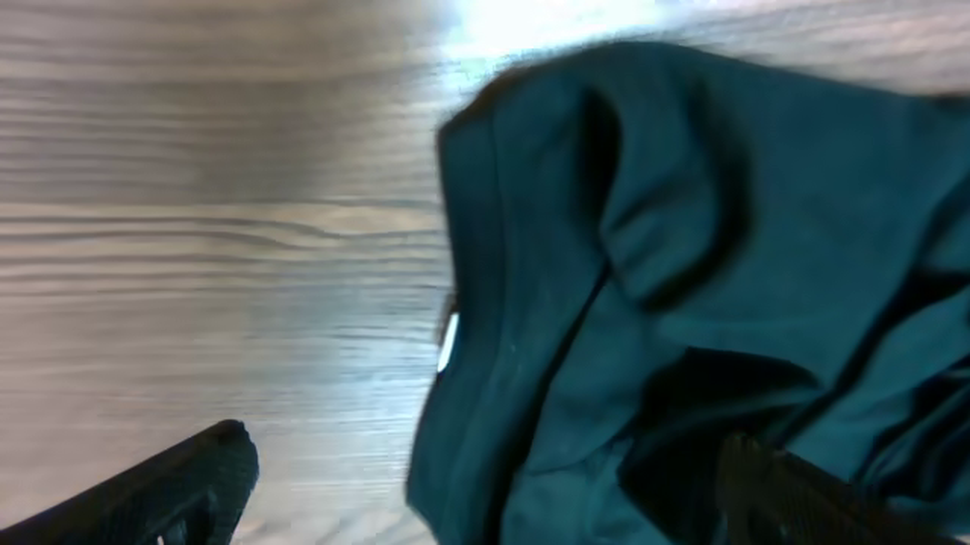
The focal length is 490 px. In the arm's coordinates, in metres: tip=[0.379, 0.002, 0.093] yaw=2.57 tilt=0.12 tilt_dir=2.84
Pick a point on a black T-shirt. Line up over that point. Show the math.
Black T-shirt: at (708, 203)
Spot straight below the gripper: (453, 250)
Gap right in the picture ≈ 0.098 m
Gap up in the picture ≈ 0.017 m
Picture right, in the arm's axes = (cos(yaw), sin(yaw)) = (cos(2.57), sin(2.57)) = (-0.841, 0.541)
Picture up, in the arm's axes = (-sin(yaw), cos(yaw)) = (-0.541, -0.841)
Move = gap right × picture right + gap up × picture up = 0.098 × (-0.841, 0.541) + 0.017 × (-0.541, -0.841) = (-0.092, 0.039) m
New position = tip + move = (0.379, 0.002) + (-0.092, 0.039) = (0.287, 0.041) m
Distance to move = √((-0.092)² + 0.039²) = 0.100 m
Already lined up (within 0.02 m)? 0.100 ≥ 0.02, so no
